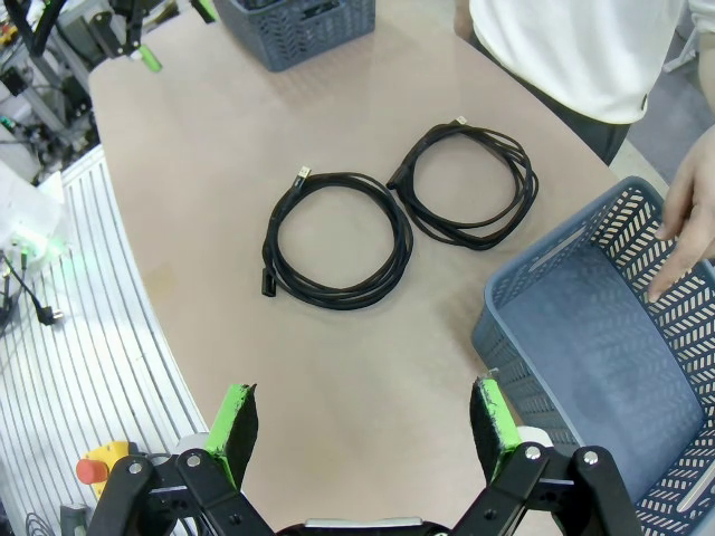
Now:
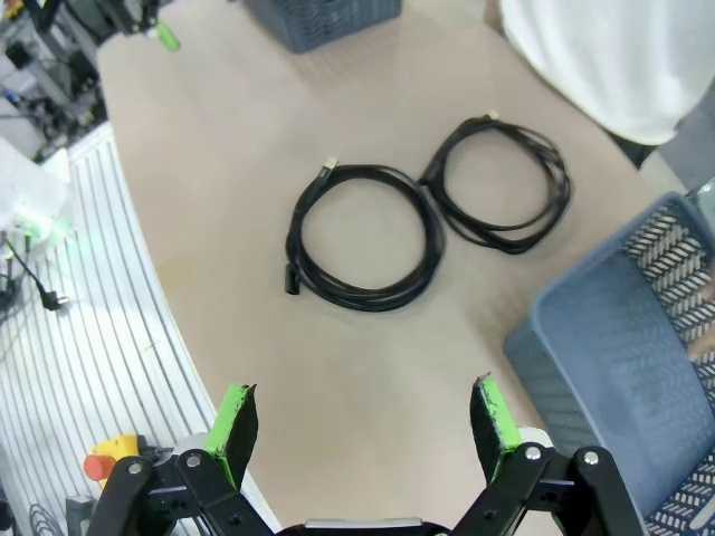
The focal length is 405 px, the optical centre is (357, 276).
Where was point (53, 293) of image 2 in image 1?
[48, 308]
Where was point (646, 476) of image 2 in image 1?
[629, 466]
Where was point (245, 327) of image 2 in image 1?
[225, 329]
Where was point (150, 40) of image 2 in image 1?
[134, 62]
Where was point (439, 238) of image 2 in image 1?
[408, 238]
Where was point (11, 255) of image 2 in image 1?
[8, 272]
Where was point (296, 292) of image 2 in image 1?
[273, 294]
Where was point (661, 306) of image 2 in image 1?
[633, 293]
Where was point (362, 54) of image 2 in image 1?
[335, 71]
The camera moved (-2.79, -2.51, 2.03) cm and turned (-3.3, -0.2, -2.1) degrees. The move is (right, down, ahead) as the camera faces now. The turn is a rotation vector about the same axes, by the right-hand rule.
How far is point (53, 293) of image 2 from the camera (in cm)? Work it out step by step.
Same point in image 1: (48, 308)
Lens distortion: too large to triangulate
Depth ≈ 58.7 cm
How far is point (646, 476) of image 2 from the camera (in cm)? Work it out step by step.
Same point in image 1: (629, 466)
Lens distortion: too large to triangulate
Depth ≈ 32.6 cm
